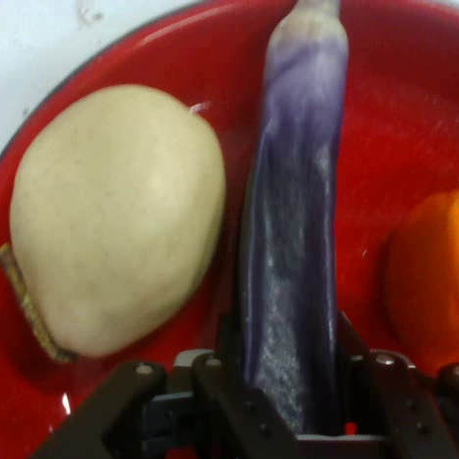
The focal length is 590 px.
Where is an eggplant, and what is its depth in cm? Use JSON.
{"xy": [293, 197], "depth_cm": 16.9}
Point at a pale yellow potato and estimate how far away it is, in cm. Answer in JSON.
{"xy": [119, 216], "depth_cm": 18.3}
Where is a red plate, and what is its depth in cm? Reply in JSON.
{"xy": [417, 89], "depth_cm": 23.7}
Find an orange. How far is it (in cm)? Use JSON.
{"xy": [446, 277], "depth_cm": 17.8}
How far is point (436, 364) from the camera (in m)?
0.191
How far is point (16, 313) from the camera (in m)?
0.222
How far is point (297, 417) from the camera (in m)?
0.152
